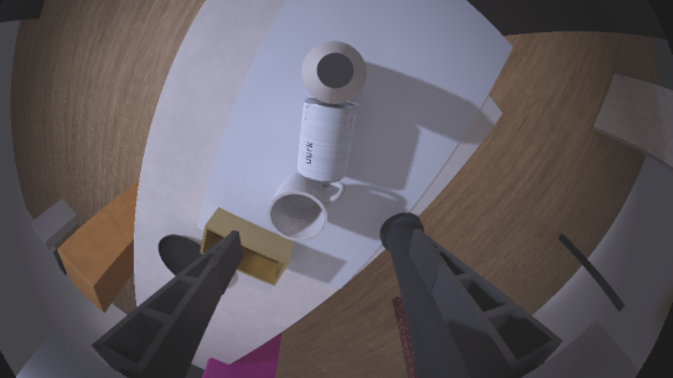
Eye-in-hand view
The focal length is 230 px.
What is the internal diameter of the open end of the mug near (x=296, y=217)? approximately 8.0 centimetres
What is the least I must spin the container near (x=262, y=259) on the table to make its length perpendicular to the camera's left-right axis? approximately 59 deg
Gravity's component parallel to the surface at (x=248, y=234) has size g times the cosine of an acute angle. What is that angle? approximately 0 deg
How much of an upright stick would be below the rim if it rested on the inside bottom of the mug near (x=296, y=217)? approximately 7.9 centimetres
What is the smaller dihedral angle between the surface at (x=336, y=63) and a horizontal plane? approximately 0 deg
